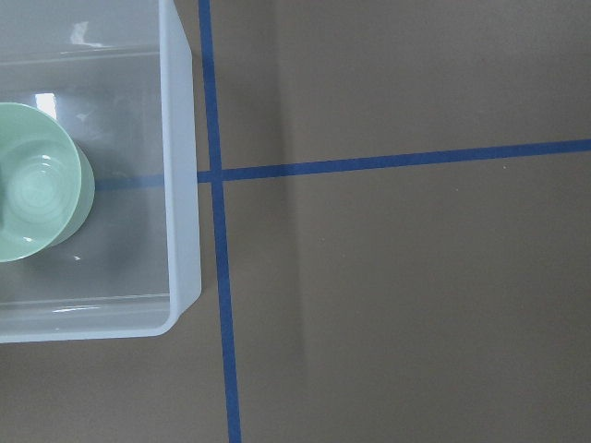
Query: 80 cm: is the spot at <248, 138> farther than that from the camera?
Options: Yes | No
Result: No
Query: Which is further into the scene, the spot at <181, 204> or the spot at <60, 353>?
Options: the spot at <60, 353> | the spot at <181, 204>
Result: the spot at <60, 353>
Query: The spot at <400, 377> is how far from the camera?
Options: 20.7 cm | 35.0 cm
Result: 35.0 cm
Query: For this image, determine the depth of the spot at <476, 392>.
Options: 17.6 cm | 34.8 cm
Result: 34.8 cm
